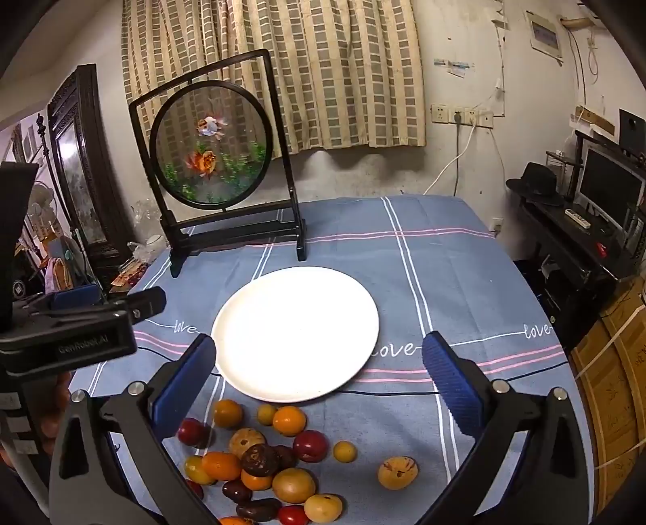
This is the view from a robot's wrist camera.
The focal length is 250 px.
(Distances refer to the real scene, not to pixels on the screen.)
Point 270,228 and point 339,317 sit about 29.5 centimetres from each other.
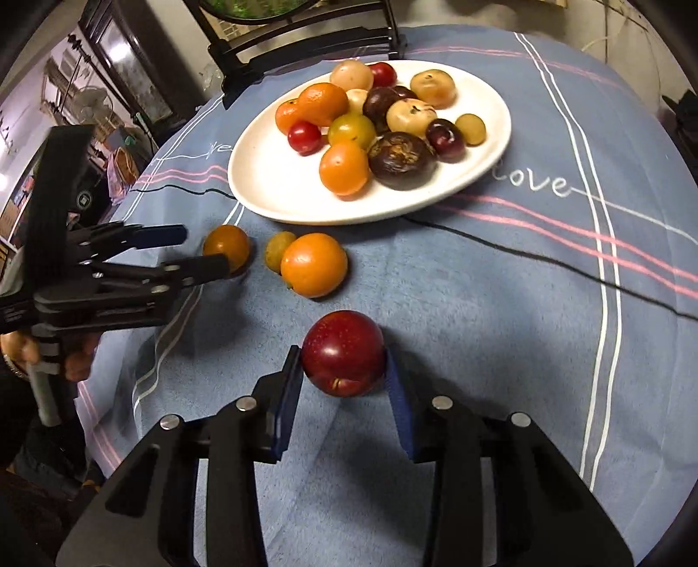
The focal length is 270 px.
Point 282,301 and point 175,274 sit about 7.4 centimetres from each other.
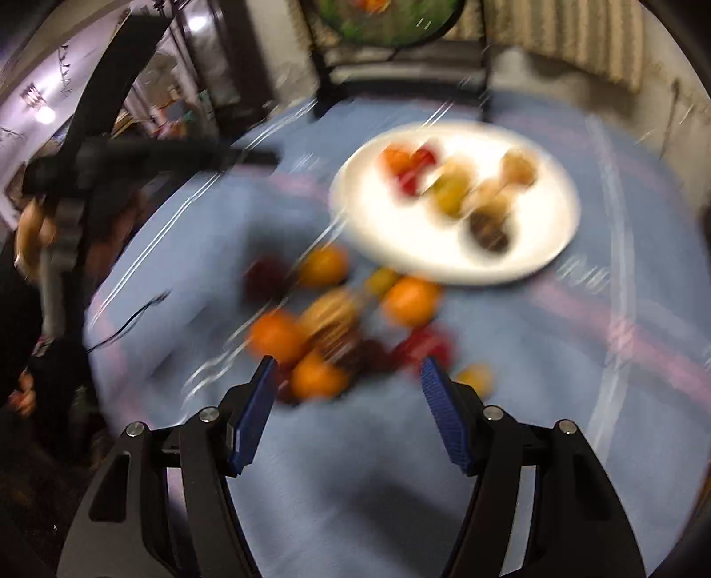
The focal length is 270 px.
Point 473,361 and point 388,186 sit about 21.0 centimetres from each other.
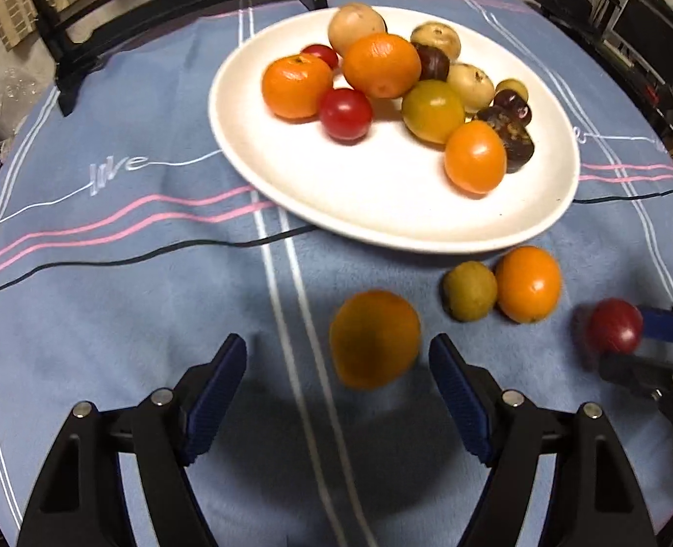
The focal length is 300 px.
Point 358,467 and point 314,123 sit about 19.5 centimetres from each other.
